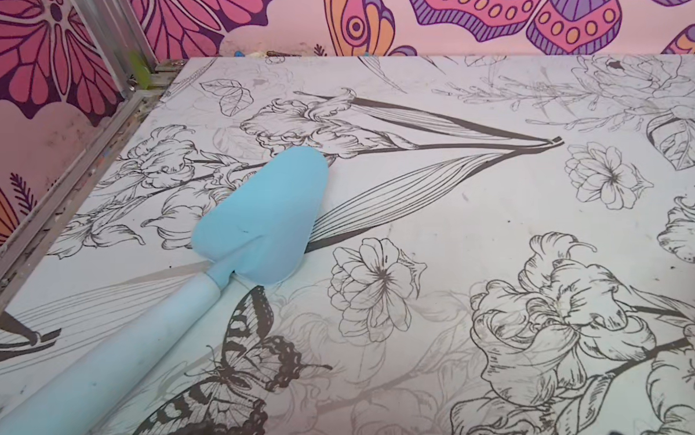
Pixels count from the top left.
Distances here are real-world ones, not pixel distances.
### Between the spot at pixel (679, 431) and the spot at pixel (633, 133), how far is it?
20.9 centimeters.

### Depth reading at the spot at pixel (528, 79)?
33.4 centimeters.

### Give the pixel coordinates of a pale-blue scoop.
(206, 275)

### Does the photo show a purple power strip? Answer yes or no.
No.

